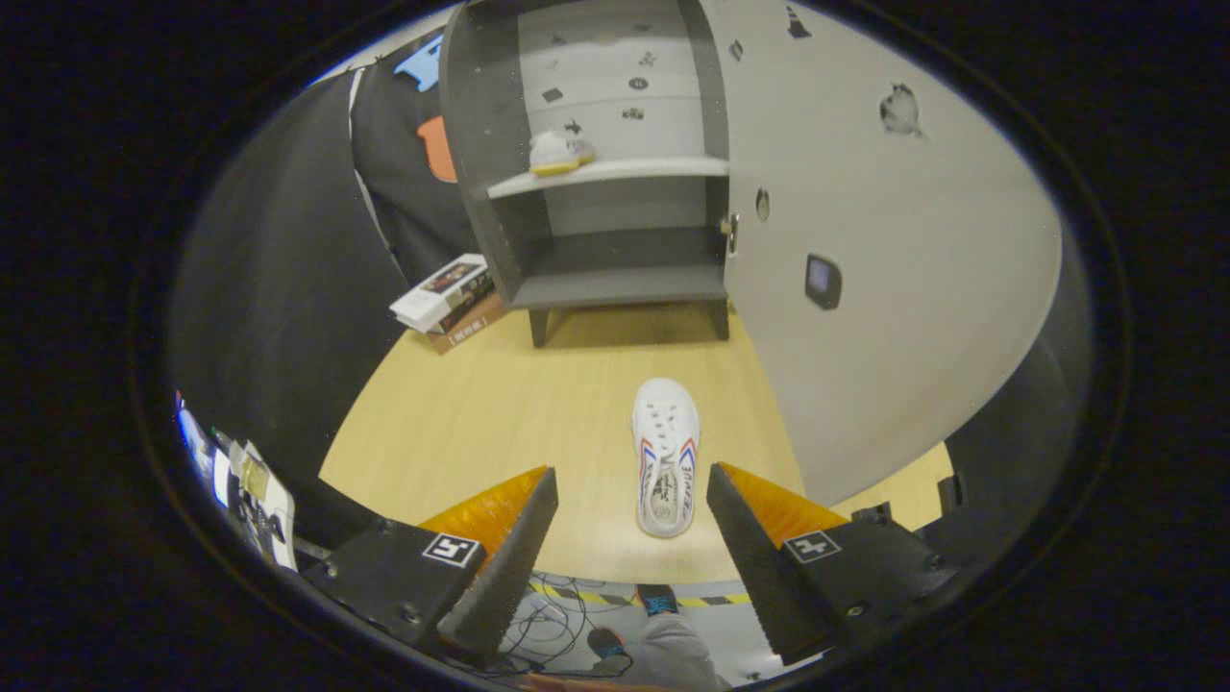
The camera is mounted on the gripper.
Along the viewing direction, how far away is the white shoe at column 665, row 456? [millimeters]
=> Its depth is about 331 millimeters.
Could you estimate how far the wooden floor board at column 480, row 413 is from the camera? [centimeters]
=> Its depth is about 47.4 centimeters.
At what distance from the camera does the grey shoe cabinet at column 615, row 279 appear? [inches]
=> Approximately 19.4 inches.
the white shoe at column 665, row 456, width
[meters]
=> It's about 0.066 meters across.
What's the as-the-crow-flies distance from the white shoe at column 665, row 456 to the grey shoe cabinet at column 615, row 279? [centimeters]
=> Somewhere around 32.0 centimeters.
